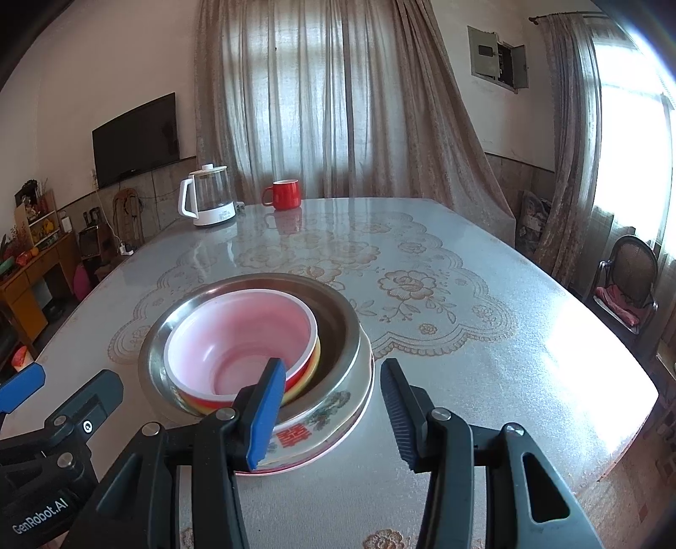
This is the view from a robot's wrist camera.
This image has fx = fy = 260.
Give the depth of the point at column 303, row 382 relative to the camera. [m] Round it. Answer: 0.15 m.
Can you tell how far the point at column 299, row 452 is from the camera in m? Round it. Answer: 0.14 m.
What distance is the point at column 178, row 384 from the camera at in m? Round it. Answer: 0.13 m.
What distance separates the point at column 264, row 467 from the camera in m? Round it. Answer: 0.13 m.
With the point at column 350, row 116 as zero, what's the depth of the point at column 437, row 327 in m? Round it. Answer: -1.23 m.
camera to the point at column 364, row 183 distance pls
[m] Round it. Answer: 1.81 m.
